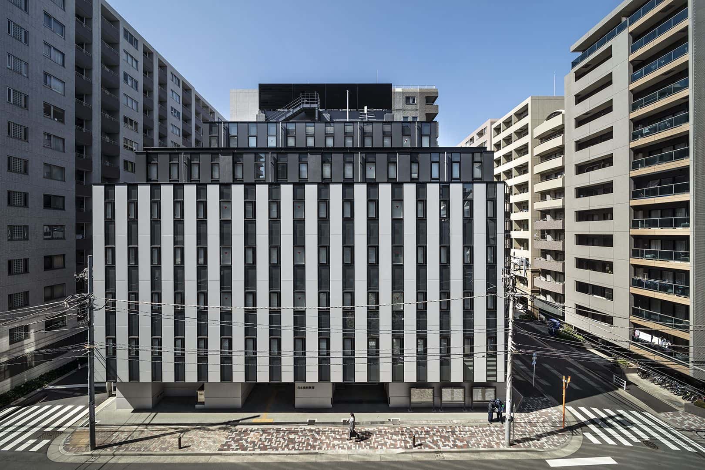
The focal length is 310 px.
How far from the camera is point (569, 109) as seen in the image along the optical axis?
41.1 m

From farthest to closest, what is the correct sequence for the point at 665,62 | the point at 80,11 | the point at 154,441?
1. the point at 80,11
2. the point at 665,62
3. the point at 154,441

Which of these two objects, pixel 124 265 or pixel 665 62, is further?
pixel 665 62

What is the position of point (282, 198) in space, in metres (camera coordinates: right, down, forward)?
(-5.40, -2.81, 24.34)

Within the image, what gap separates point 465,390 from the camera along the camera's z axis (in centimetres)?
2517

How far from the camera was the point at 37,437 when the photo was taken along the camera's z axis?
2155 cm

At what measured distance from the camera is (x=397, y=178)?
2642cm

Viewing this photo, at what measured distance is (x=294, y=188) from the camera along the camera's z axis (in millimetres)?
24375

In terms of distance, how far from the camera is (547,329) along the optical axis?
146 feet

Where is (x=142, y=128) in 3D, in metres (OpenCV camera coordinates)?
(-32.20, -16.42, 48.38)

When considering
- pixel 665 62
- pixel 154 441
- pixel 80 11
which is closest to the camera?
pixel 154 441

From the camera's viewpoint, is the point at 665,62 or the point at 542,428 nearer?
the point at 542,428

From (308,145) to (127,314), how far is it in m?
22.2

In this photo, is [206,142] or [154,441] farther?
[206,142]

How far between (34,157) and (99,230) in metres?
16.5

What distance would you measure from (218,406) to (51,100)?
3612cm

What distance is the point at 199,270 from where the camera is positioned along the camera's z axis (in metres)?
24.2

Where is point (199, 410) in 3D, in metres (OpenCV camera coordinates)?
(-12.17, 13.93, 24.97)

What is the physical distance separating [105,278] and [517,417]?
109 ft

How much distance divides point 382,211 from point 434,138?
45.2ft

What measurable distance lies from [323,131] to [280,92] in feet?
79.0

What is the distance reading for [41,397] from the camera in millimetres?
27094

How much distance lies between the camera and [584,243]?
40.0m
